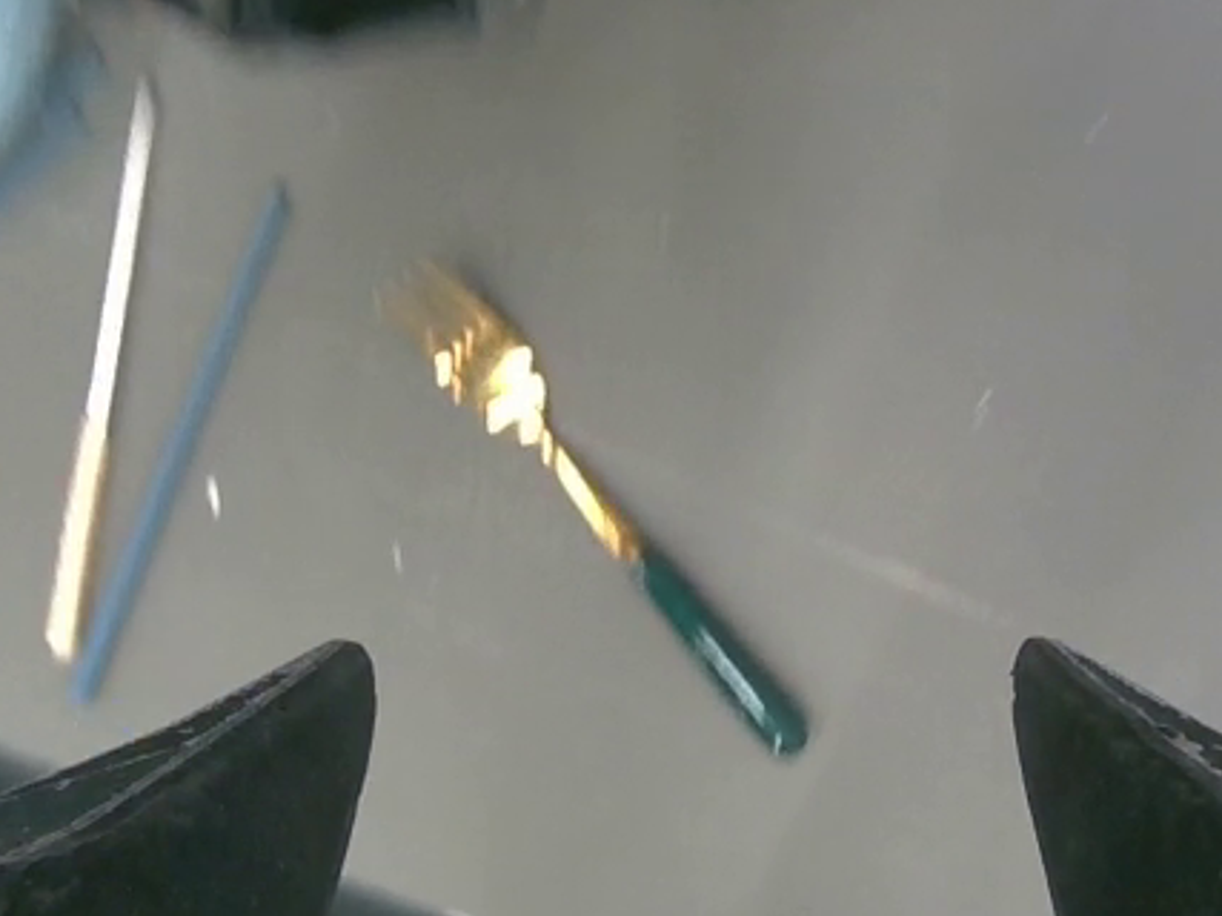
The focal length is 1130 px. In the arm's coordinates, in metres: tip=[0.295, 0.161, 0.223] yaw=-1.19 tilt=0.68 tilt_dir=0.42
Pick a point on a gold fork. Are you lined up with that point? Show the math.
Gold fork: pixel (479, 356)
Going straight down, the gripper lands at: (719, 447)
Offset right in the image ~ -0.074 m
Offset up in the image ~ 0.028 m
Image right, in the arm's axes = (cos(yaw), sin(yaw)) = (cos(-1.19), sin(-1.19)) = (0.372, -0.928)
Image up, in the arm's axes = (-sin(yaw), cos(yaw)) = (0.928, 0.372)
Move = offset right * image right + offset up * image up = -0.074 * (0.372, -0.928) + 0.028 * (0.928, 0.372) = (-0.002, 0.079) m
New position = tip + move = (0.295, 0.161) + (-0.002, 0.079) = (0.293, 0.240) m
Length of the move = sqrt((-0.002)**2 + 0.079**2) = 0.079 m
Lined up (within 0.02 m)? 0.079 >= 0.02, so no
